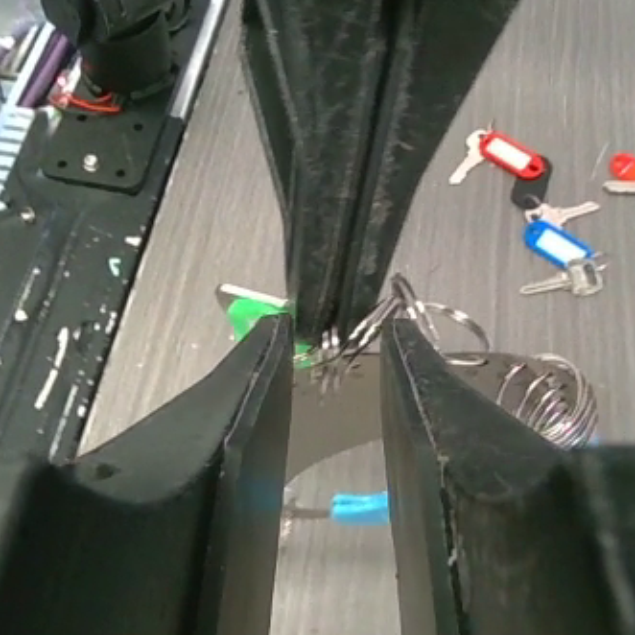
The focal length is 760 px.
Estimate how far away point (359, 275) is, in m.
0.150
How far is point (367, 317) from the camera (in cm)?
15.7
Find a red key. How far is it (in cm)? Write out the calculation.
Pixel: (503, 152)
Edge pixels: (481, 140), (542, 173)
Size in the image = √((542 − 481)² + (173 − 140)²) = 69 px
Physical size ≈ 4.8 cm
Depth = focal length × physical size ÷ size in the image = 760 × 4.8 ÷ 69 = 52.9 cm
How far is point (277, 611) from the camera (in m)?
0.383
